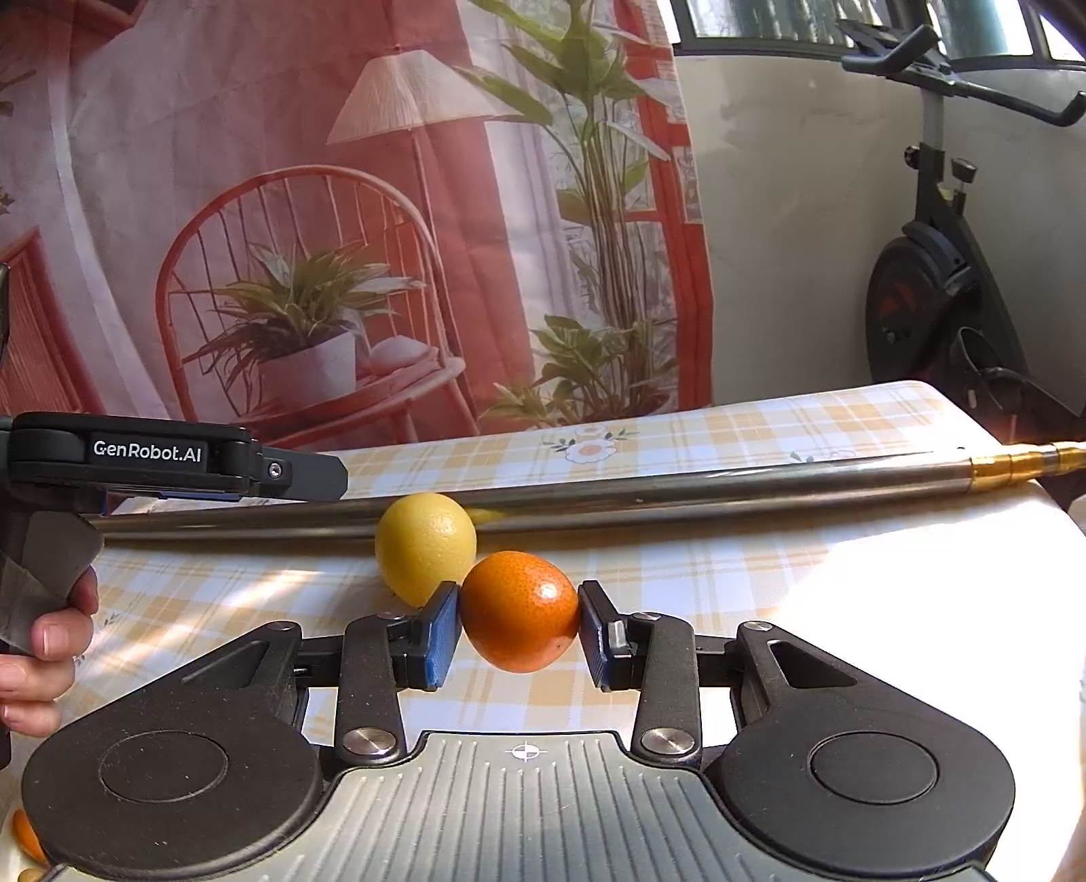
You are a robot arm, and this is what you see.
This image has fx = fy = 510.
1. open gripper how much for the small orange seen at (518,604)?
3.4 centimeters.
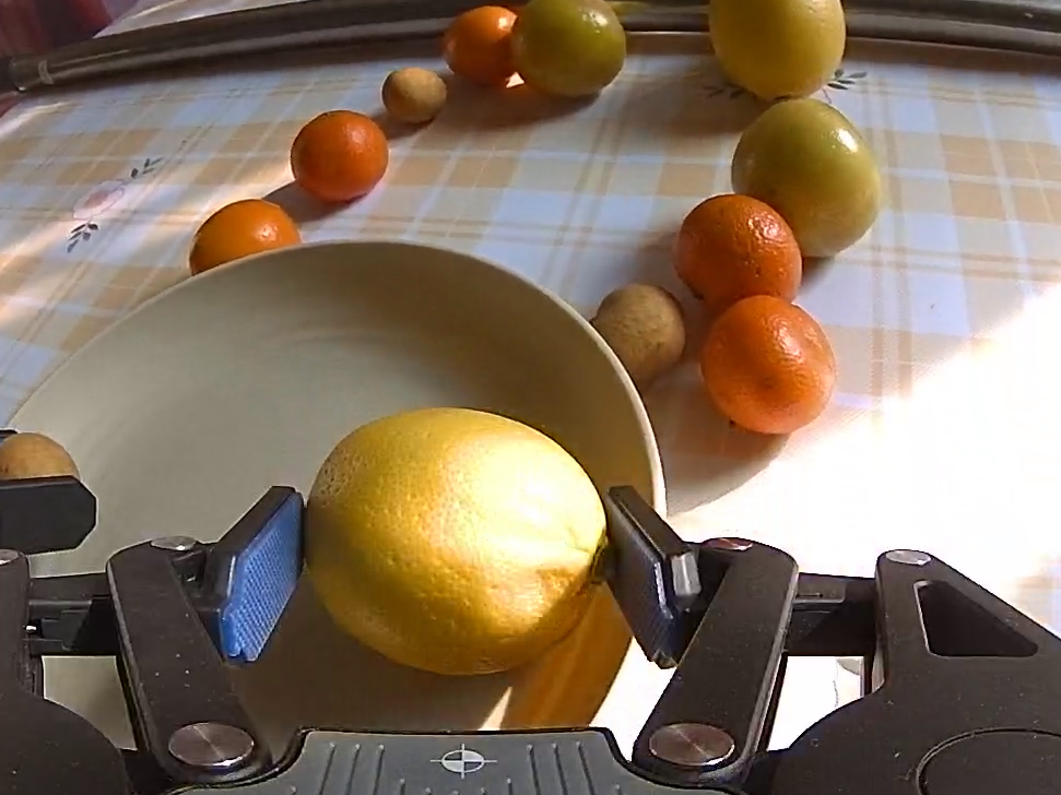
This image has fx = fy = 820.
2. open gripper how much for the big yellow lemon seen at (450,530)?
4.7 centimeters.
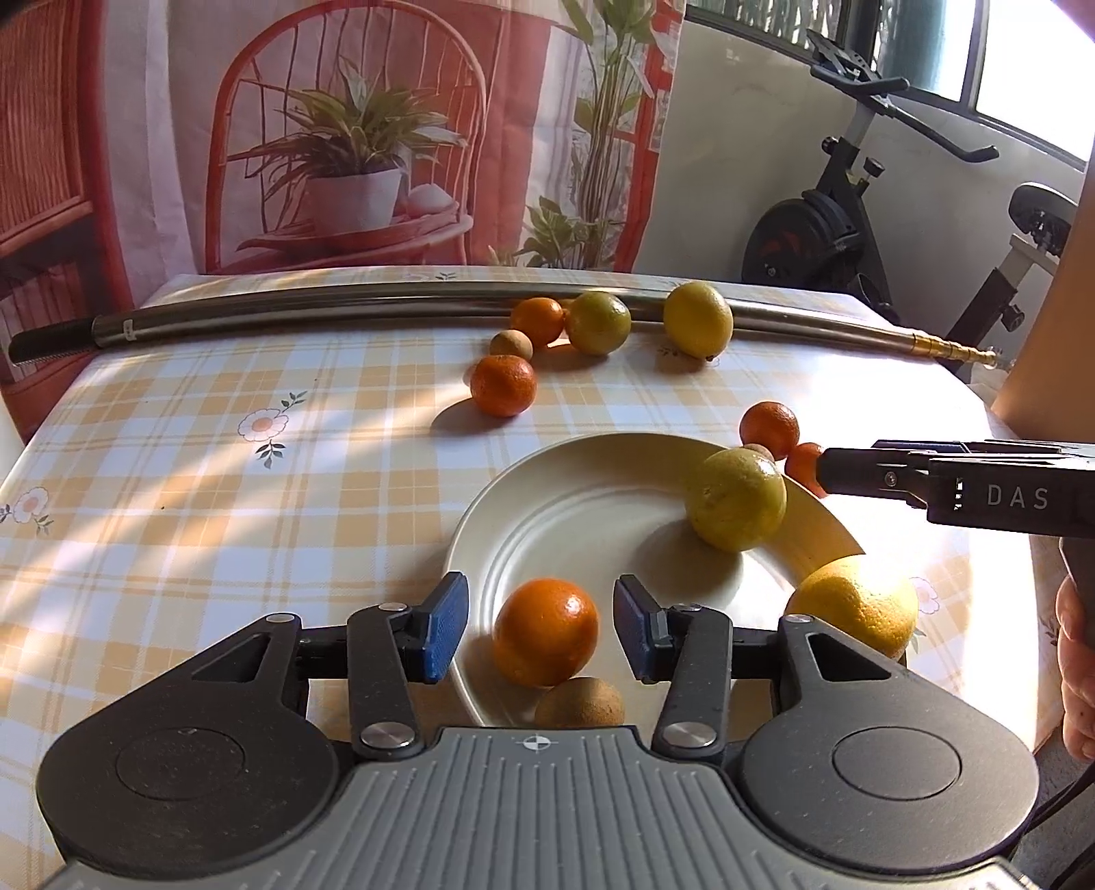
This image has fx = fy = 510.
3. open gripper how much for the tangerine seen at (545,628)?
3.5 centimeters.
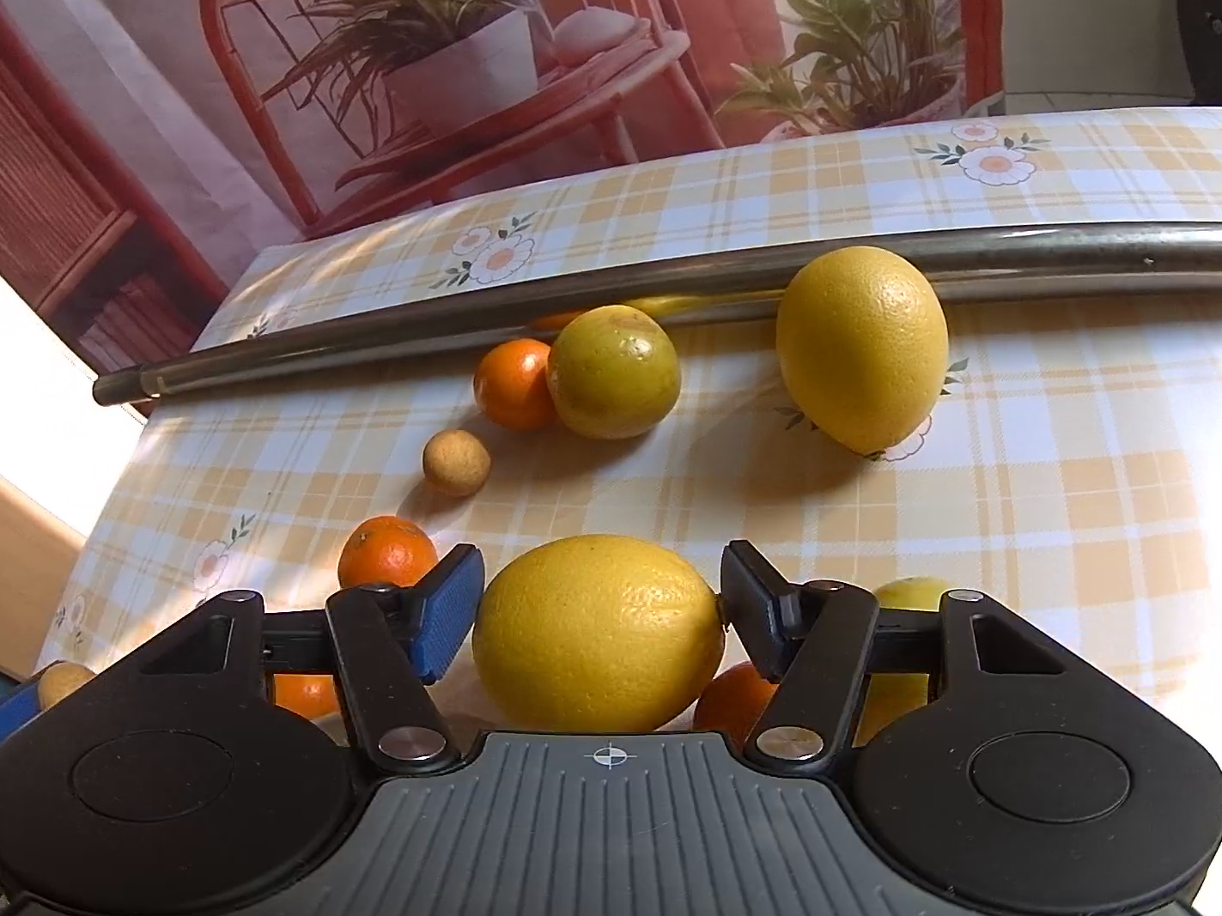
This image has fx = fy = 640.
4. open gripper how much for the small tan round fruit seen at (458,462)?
2.6 centimeters.
